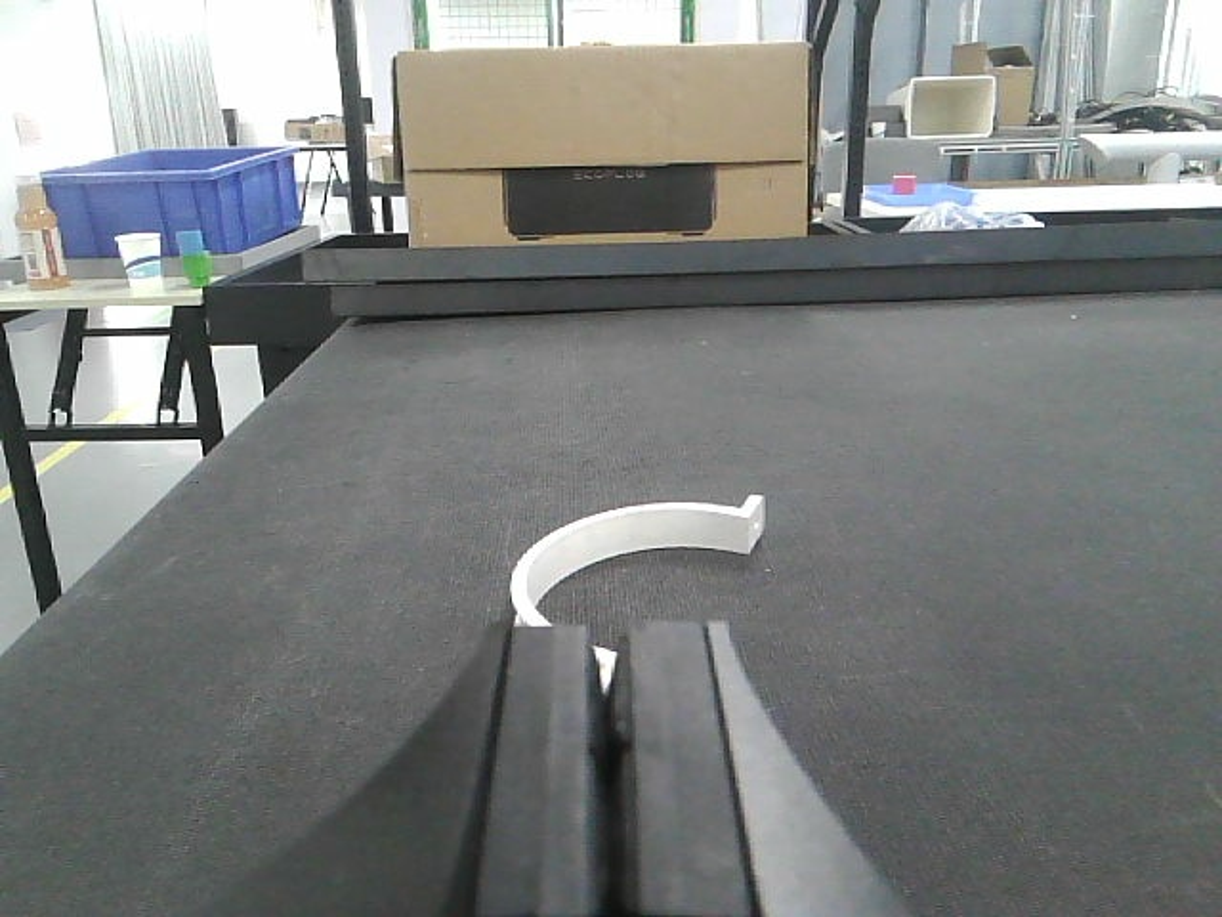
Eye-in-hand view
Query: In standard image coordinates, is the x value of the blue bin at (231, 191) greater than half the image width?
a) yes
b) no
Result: b)
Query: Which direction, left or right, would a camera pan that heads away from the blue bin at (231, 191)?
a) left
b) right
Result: b)
